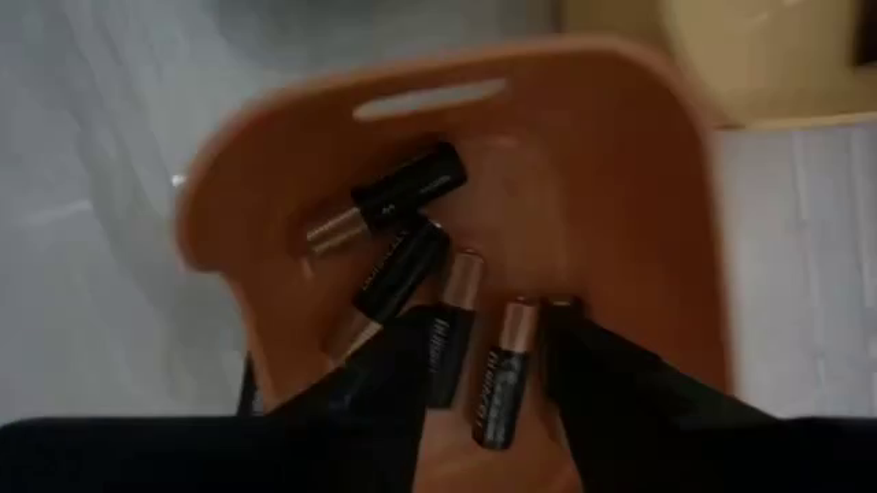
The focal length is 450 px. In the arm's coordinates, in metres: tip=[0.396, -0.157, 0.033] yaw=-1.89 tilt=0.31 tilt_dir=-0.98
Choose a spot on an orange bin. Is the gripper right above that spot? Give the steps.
Orange bin: pixel (644, 206)
Spot straight below the gripper: (470, 311)
Gap right in the image ≈ 0.040 m
Gap up in the image ≈ 0.028 m
Image right, in the arm's axes = (cos(yaw), sin(yaw)) = (cos(-1.89), sin(-1.89)) = (-0.314, -0.949)
Image up, in the arm's axes = (-sin(yaw), cos(yaw)) = (0.949, -0.314)
Move = gap right × image right + gap up × image up = 0.040 × (-0.314, -0.949) + 0.028 × (0.949, -0.314) = (0.014, -0.047) m
New position = tip + move = (0.396, -0.157) + (0.014, -0.047) = (0.410, -0.204) m
Length of the move = √(0.014² + (-0.047)²) = 0.049 m
Lined up (within 0.02 m)? 0.049 ≥ 0.02, so no
